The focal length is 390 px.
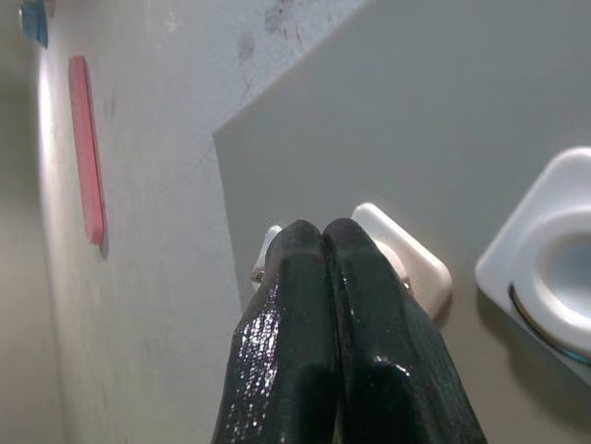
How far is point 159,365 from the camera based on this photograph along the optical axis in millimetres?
380

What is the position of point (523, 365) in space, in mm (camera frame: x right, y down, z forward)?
(57, 35, 98)

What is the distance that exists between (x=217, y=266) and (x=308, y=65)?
5.41 inches

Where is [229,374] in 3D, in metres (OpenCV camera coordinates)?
(-0.010, 0.023, 0.060)

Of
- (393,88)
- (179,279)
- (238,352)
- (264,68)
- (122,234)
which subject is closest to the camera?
(238,352)

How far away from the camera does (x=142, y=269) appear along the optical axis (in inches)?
15.49

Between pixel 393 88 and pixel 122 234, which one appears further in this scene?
pixel 122 234

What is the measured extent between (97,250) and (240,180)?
46.2 centimetres

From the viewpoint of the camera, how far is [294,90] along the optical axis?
168 mm

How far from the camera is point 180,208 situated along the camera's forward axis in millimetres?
284

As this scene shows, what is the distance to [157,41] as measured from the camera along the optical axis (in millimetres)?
302

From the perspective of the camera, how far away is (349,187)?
140mm

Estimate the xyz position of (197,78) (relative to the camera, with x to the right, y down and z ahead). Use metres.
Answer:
(-0.063, -0.091, 0.248)

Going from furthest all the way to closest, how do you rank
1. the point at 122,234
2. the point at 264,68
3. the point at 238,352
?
the point at 122,234 → the point at 264,68 → the point at 238,352

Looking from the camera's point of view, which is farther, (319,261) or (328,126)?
(328,126)

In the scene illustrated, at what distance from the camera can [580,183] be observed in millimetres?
79

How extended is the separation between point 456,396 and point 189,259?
24.6 cm

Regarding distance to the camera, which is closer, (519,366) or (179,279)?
(519,366)

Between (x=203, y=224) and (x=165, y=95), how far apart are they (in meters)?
0.112

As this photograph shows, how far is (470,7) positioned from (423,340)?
0.295 feet

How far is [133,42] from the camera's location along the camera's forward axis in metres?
0.354

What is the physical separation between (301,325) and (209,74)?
207 millimetres

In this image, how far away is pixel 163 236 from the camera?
1.068 feet
